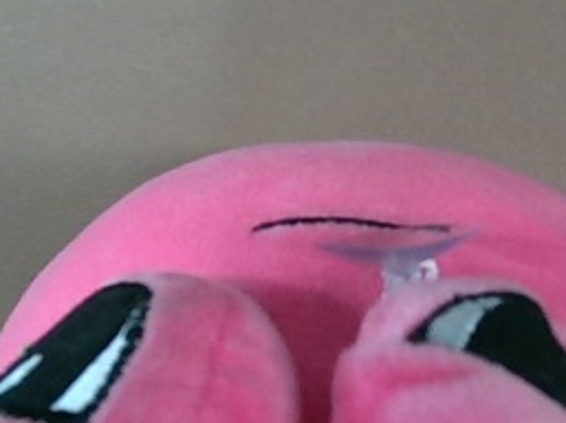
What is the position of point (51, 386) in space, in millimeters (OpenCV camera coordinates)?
(-30, 23, 116)

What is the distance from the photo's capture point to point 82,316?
13.1 centimetres

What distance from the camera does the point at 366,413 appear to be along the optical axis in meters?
0.11

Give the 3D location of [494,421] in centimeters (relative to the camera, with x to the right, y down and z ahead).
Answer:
(2.6, 2.6, 10.3)

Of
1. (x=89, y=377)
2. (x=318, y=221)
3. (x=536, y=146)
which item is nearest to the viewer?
(x=89, y=377)

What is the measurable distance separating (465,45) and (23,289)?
6.28 inches

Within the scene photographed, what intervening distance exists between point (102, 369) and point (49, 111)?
0.18 metres

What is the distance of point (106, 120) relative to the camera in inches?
10.89

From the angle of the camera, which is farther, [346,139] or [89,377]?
[346,139]

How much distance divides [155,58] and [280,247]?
0.11m

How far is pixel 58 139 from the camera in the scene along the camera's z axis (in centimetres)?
28.0

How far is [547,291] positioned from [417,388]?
0.365ft

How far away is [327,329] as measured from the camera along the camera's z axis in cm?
17.1

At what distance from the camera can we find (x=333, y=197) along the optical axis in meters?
0.21

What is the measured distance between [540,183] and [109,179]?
0.441 ft

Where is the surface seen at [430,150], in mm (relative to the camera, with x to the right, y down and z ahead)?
(44, -18, 254)

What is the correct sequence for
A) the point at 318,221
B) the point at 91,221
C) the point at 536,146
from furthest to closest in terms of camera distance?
the point at 91,221, the point at 536,146, the point at 318,221

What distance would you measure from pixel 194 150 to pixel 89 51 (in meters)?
0.04

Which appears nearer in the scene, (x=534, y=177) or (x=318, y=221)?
(x=318, y=221)

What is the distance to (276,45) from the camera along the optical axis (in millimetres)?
267

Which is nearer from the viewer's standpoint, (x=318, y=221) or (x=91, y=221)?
(x=318, y=221)

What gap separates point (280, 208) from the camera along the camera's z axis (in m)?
0.20

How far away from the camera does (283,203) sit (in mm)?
203
